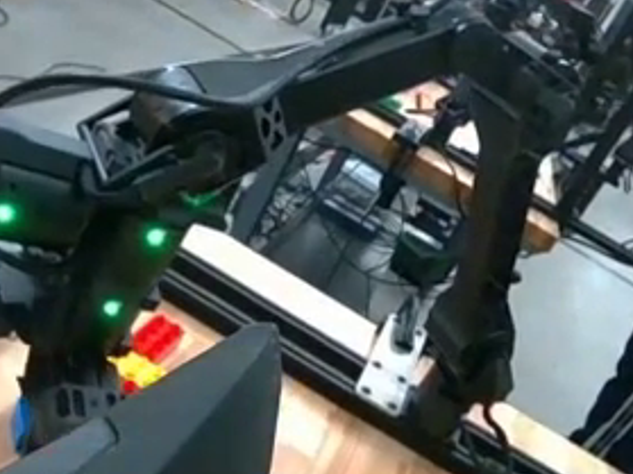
[request] How far away does pixel <175, 318> sit from the point where this was shot?
[reply] about 0.737 m
[request] Report the depth difference of pixel <459, 60> with respect to pixel <175, 452>.
[reply] about 0.481 m
[request] Please report the distance between the lens and pixel <550, 89>.
[reply] about 0.548 m
[request] So how far away from us is pixel <191, 196> in this picture?
[reply] about 0.448 m
[request] Where along the depth axis is pixel <257, 472>, counting from the camera?
[reply] about 0.096 m
[request] Pixel <459, 60> from pixel <550, 89>, distance?
[reply] about 0.074 m
[request] How far does pixel <538, 125> sit from pixel <175, 318>?
[reply] about 0.393 m
